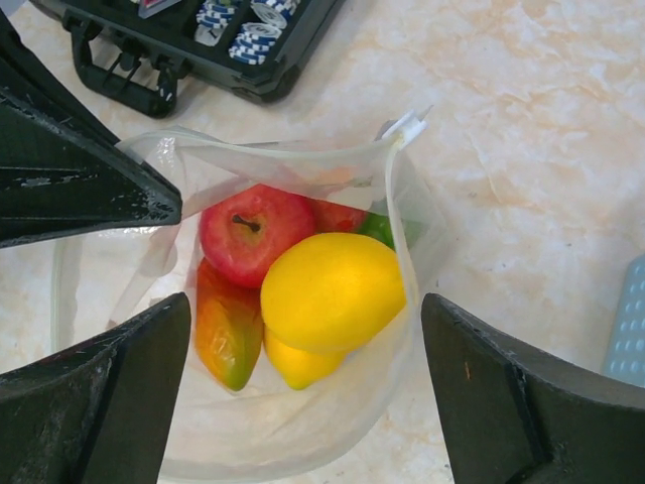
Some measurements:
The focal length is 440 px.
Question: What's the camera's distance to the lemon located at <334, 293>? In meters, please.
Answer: 0.216 m.

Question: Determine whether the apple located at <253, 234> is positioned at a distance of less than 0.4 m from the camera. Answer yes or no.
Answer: Yes.

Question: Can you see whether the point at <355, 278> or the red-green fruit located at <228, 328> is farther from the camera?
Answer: The red-green fruit located at <228, 328>.

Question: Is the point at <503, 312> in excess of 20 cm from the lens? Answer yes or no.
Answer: Yes.

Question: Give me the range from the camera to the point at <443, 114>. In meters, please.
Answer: 0.401 m.

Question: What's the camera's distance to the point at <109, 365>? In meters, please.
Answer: 0.087 m.

